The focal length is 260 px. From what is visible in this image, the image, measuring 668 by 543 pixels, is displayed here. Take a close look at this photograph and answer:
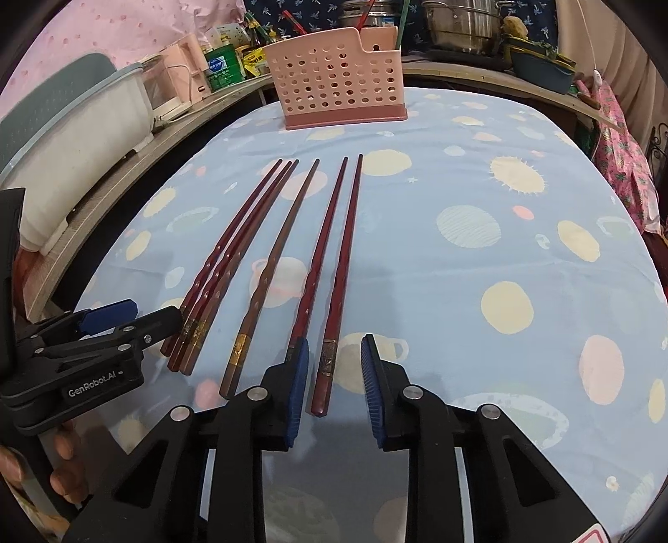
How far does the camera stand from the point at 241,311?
6.37 inches

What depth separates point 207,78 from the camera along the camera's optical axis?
1.880 ft

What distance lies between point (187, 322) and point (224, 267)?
0.052 meters

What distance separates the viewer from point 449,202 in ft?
0.606

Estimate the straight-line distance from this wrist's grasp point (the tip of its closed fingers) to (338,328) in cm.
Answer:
1.6

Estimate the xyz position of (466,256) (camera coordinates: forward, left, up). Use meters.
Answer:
(0.153, -0.085, 0.016)

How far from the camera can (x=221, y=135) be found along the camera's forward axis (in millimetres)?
415

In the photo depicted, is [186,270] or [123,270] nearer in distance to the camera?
[186,270]

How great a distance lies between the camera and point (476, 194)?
0.608 ft

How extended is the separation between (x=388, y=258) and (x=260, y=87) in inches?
25.53

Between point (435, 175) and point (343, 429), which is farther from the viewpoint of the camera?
point (435, 175)

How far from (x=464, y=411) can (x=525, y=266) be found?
11.9cm

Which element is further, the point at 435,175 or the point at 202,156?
the point at 202,156

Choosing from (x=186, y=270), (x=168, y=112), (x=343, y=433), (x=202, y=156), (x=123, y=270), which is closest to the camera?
(x=343, y=433)

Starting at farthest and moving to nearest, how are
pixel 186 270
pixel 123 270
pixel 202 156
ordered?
pixel 202 156, pixel 123 270, pixel 186 270

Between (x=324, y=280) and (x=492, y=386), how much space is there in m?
0.117

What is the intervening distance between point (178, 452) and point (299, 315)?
10.6cm

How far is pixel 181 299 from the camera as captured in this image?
18.0cm

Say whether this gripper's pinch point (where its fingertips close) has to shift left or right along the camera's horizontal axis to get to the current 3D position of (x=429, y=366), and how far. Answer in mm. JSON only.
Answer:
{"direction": "right", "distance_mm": 46}

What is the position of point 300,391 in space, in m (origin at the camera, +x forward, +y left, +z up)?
(0.090, 0.013, -0.041)

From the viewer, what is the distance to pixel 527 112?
1.023 feet

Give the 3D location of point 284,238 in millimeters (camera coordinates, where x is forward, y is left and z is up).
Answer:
(193, 39, 32)

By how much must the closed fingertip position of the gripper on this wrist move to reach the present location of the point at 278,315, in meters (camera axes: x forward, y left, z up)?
(0.025, 0.036, 0.015)

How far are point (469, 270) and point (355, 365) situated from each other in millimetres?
90

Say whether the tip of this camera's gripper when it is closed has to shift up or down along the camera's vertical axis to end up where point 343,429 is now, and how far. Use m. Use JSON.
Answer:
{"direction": "down", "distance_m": 0.034}

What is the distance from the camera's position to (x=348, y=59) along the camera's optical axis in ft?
0.787

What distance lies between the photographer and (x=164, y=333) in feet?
0.444
